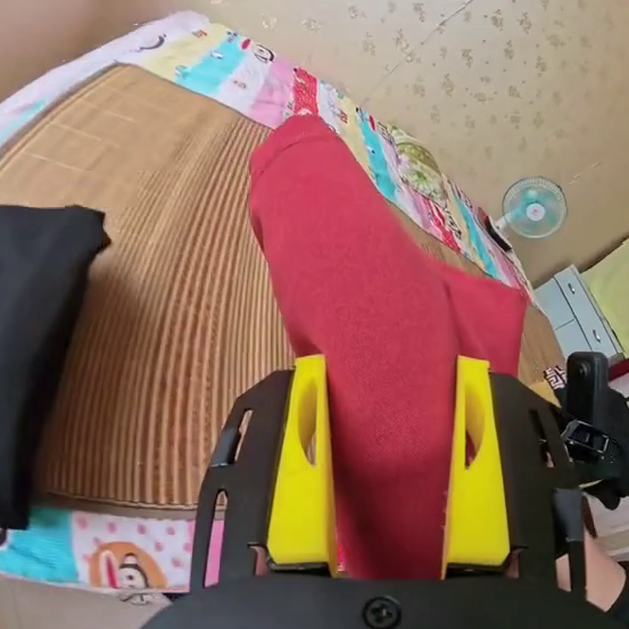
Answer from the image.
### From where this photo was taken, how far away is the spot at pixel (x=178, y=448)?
335 millimetres

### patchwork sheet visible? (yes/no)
yes

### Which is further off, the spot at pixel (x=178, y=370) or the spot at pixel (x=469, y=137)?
the spot at pixel (x=469, y=137)

